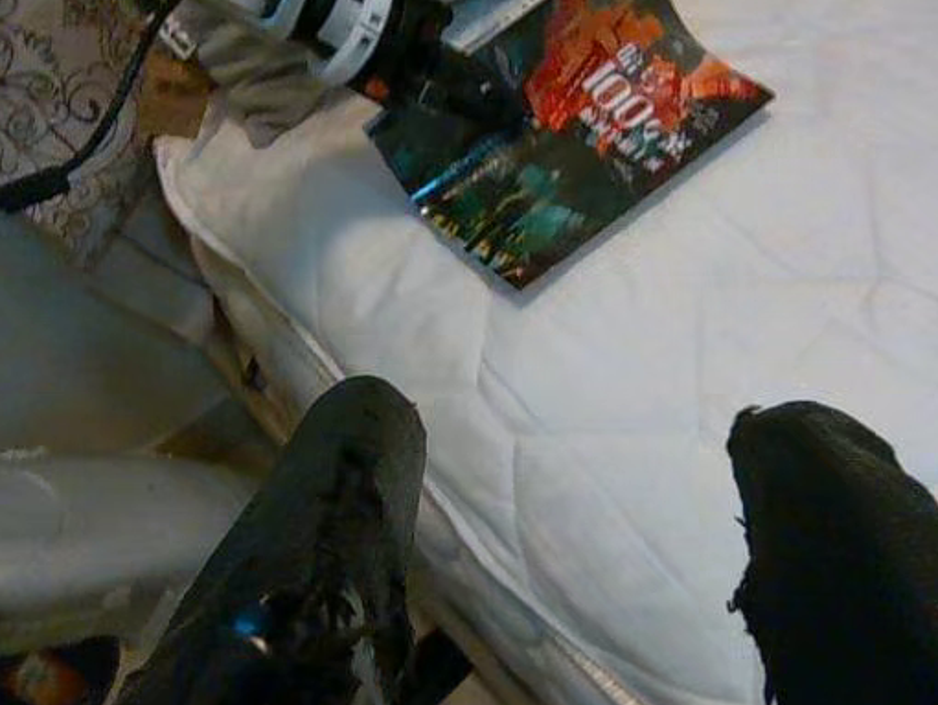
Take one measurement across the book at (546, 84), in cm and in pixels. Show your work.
Physical span ≈ 13.4 cm
Endpoints: (495, 17), (635, 203)
Span in pixels = sqrt((635 - 495)^2 + (203 - 17)^2) = 233 px
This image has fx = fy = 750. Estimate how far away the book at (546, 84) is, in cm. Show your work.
Depth = focal length * physical span / span in pixels = 750 * 13.4 / 233 = 43.1 cm
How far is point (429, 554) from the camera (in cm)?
49.0
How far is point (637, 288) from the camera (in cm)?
37.2
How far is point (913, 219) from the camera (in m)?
0.38
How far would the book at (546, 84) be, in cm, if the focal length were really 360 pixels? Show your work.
Depth = focal length * physical span / span in pixels = 360 * 13.4 / 233 = 20.7 cm
